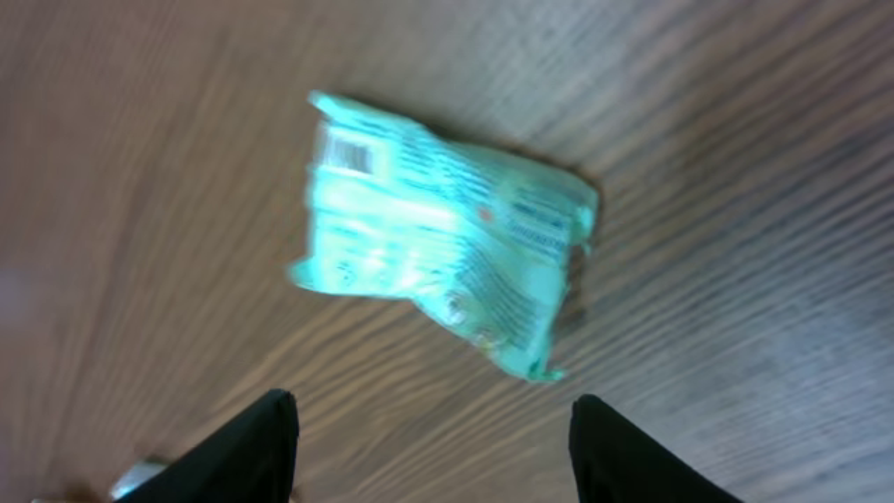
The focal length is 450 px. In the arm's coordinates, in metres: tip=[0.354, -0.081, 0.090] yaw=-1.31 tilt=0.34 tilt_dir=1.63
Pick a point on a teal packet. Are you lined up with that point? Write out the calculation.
Teal packet: pixel (451, 222)
Spot straight below the gripper: (501, 301)
Offset right in the image ≈ -0.020 m
Offset up in the image ≈ 0.021 m
Image right, in the arm's axes = (cos(yaw), sin(yaw)) = (cos(-1.31), sin(-1.31)) = (0.258, -0.966)
Image up, in the arm's axes = (-sin(yaw), cos(yaw)) = (0.966, 0.258)
Move = offset right · image right + offset up · image up = -0.020 · (0.258, -0.966) + 0.021 · (0.966, 0.258) = (0.015, 0.025) m
New position = tip + move = (0.354, -0.081) + (0.015, 0.025) = (0.369, -0.056) m
Distance to move = √(0.015² + 0.025²) = 0.029 m
Lined up (within 0.02 m)? 0.029 ≥ 0.02, so no
